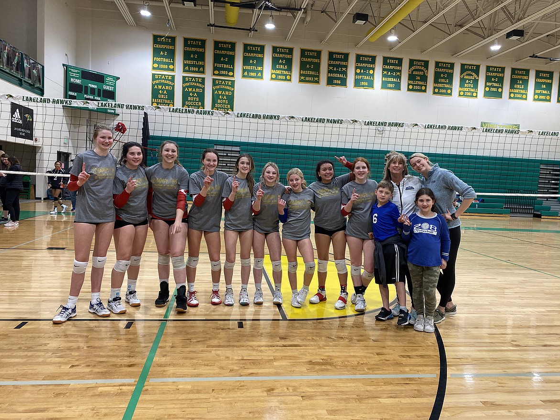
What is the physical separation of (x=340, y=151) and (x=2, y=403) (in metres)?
14.5

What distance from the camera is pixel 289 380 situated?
2504mm

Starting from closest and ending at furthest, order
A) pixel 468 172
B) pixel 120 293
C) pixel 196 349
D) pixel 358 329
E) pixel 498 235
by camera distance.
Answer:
pixel 196 349
pixel 358 329
pixel 120 293
pixel 498 235
pixel 468 172

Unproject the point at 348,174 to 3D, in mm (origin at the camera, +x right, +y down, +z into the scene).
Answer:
(728, -379, 4075)

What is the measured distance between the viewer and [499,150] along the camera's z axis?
16.6m

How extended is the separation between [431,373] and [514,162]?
16682mm

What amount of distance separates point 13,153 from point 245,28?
9.50 meters

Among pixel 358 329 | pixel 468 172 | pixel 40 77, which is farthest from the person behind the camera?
pixel 468 172

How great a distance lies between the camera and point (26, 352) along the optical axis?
273 centimetres

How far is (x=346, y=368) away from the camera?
8.90ft

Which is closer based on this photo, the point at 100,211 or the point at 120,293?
the point at 100,211

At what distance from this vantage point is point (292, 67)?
15.4m

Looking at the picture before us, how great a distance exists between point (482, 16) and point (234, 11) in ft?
26.5

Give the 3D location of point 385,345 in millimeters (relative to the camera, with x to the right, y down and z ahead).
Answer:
(861, 1099, 3139)

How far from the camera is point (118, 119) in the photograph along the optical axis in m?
14.8

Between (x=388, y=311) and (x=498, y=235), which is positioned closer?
(x=388, y=311)

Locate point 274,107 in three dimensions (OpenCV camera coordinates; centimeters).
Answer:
(-23, -407, 1540)

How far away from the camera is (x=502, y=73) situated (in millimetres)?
16382

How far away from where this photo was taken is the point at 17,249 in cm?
600

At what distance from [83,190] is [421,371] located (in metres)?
3.00

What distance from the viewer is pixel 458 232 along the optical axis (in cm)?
369

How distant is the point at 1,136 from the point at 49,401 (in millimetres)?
11748
